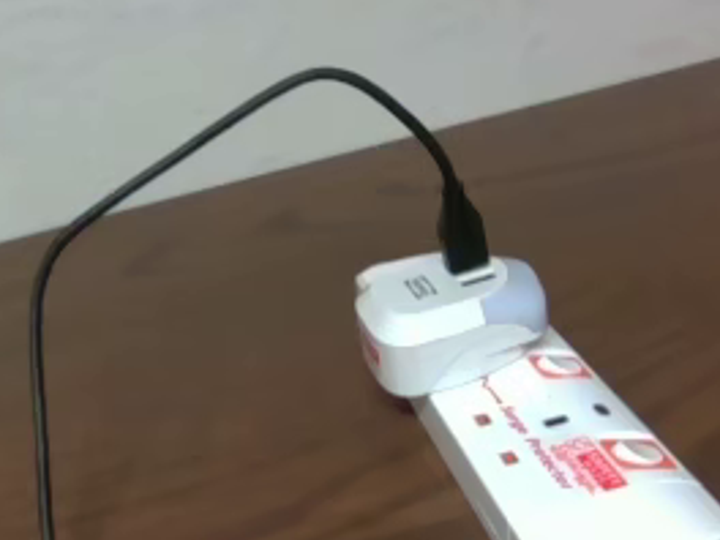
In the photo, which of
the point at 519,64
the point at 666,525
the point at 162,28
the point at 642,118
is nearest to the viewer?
the point at 666,525

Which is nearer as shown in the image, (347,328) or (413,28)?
(347,328)

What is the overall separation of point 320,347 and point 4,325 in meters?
0.192

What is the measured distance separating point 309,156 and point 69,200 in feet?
0.557

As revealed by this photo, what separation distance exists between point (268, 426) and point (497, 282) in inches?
4.35

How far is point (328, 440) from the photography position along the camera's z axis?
1.185 feet

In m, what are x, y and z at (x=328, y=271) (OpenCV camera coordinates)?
(-0.018, 0.001, 0.479)

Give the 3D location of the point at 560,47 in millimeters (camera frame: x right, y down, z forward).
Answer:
(131, -149, 646)

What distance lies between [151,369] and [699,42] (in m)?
0.463

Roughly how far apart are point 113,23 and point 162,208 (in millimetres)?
122

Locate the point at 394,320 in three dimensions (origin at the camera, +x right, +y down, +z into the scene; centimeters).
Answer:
(1.1, 1.9, 34.2)

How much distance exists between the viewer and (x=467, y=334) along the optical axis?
34.3 cm

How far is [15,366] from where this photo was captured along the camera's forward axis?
43.9 cm

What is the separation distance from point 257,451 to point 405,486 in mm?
64

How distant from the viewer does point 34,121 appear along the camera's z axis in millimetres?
562

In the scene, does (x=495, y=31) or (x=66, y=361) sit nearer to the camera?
(x=66, y=361)

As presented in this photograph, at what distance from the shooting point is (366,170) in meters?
0.587

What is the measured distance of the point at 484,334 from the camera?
13.56 inches

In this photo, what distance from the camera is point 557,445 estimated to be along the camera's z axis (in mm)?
312

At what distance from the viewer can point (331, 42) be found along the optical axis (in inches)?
23.52

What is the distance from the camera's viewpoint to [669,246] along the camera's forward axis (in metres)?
0.463

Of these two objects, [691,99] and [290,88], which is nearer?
[290,88]

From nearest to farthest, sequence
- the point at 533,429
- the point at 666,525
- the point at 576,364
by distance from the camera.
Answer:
the point at 666,525 < the point at 533,429 < the point at 576,364
